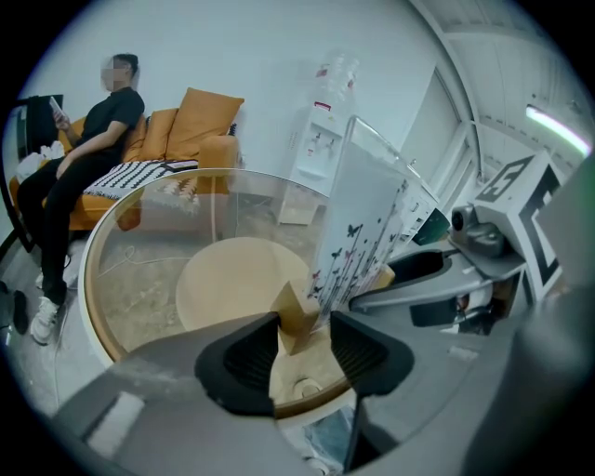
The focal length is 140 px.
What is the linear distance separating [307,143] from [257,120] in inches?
16.43

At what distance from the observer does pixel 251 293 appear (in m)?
0.37

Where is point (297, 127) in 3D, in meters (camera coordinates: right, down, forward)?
(-0.025, -0.823, 0.870)

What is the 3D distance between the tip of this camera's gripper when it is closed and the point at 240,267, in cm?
37.6

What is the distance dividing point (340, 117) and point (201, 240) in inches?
38.46

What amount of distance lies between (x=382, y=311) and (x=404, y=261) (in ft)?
0.24

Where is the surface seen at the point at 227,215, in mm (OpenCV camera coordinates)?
(-275, -94, 492)

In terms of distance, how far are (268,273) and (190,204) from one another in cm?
36.1

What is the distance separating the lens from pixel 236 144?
2.310 feet

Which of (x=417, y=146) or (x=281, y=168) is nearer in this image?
(x=281, y=168)

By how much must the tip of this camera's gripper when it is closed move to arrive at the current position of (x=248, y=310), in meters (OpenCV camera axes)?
(-0.143, 0.130, 0.224)

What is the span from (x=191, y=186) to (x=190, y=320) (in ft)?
1.26

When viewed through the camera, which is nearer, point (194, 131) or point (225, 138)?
point (225, 138)

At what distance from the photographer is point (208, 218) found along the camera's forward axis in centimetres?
46.3

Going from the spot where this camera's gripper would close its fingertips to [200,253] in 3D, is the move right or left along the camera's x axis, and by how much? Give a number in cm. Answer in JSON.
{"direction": "left", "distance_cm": 34.2}

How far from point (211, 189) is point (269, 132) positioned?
0.74m

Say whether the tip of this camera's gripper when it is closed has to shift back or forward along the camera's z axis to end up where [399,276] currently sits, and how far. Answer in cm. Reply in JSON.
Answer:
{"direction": "forward", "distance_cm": 2.3}

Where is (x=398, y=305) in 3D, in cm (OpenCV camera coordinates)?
(6.7, 4.5, 7.9)

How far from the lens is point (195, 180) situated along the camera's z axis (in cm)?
36.0

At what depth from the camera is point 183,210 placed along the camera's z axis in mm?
394

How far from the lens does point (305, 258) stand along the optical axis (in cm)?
53.5

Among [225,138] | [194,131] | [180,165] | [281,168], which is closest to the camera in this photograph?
[225,138]

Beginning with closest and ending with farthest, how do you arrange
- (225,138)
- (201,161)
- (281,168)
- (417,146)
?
(201,161)
(225,138)
(281,168)
(417,146)

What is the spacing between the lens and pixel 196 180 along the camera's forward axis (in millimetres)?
361

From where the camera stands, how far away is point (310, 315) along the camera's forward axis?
79 mm

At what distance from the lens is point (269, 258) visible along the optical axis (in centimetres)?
49.2

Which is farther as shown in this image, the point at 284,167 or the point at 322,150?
the point at 284,167
